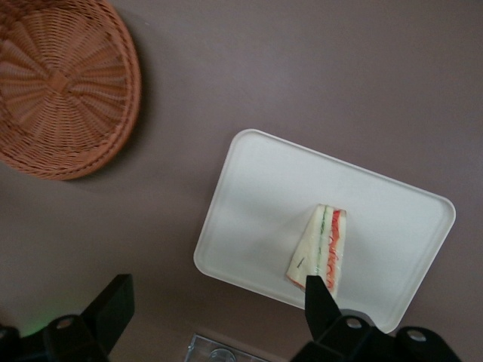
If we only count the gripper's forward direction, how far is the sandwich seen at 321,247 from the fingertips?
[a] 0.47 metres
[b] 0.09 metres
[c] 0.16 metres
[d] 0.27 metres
d
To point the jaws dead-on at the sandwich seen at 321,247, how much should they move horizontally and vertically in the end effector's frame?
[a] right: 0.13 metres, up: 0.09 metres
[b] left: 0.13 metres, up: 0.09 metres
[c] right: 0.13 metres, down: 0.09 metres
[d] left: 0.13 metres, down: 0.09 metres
c
